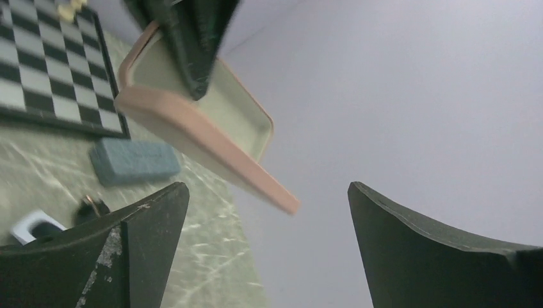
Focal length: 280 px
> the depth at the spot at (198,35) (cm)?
Roughly 19.8 cm from the viewpoint.
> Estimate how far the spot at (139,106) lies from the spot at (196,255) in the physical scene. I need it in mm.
Roughly 460 mm in a straight line.
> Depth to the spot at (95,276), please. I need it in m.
Maybe 0.075 m.
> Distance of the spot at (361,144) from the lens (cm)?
The spot at (361,144) sits about 65.3 cm away.
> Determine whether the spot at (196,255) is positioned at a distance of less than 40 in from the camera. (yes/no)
yes
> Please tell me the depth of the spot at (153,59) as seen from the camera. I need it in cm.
It's 18.8 cm away.
